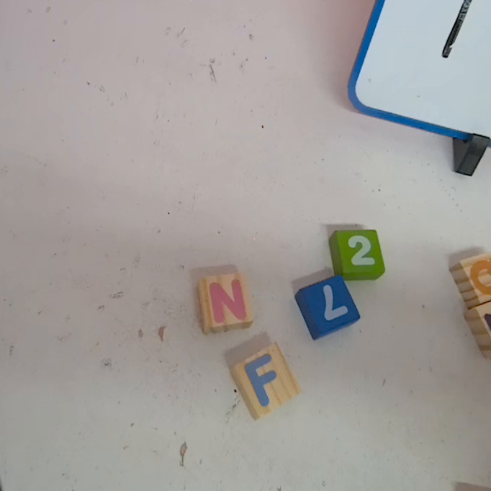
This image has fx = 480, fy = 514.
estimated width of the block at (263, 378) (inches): 1.2
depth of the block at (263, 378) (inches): 10.7
